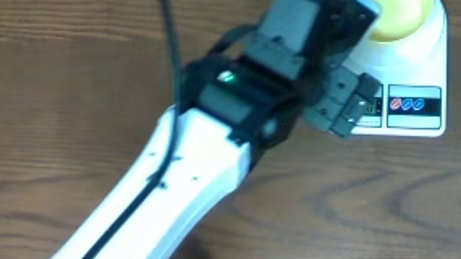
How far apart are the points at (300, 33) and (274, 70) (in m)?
0.036
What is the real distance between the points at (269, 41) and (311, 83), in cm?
7.3
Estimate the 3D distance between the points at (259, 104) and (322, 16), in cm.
10.0
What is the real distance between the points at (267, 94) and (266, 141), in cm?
3.6
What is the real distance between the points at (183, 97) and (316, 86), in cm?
15.7
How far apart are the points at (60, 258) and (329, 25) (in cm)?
26.5
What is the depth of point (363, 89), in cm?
71.6
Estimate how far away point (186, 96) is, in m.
0.518
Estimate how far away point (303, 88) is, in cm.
60.9
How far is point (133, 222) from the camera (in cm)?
45.6
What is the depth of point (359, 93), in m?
0.718
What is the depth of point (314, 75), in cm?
64.5
